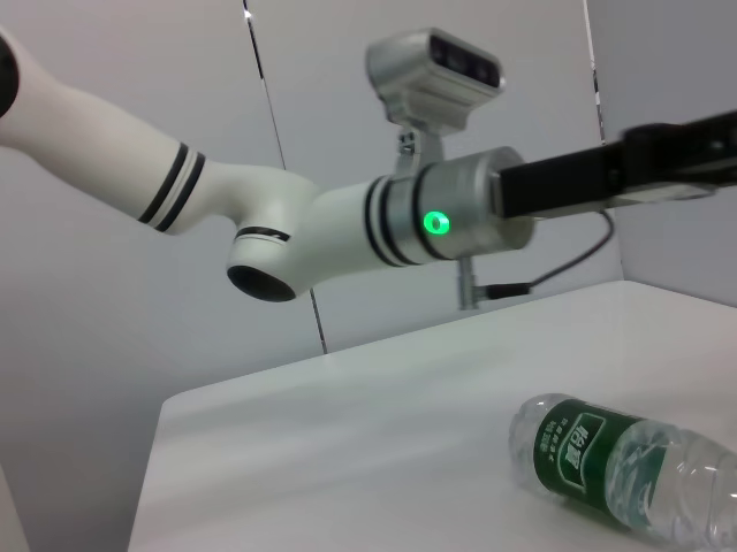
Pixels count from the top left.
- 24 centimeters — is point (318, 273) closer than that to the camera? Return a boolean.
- False
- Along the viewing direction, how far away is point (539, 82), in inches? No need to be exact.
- 34 inches
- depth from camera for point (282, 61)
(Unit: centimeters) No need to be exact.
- 80 centimeters
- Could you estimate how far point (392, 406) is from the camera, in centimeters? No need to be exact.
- 65 centimeters
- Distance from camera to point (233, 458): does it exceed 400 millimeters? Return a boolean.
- True
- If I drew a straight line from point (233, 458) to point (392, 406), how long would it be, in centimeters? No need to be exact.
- 15 centimeters
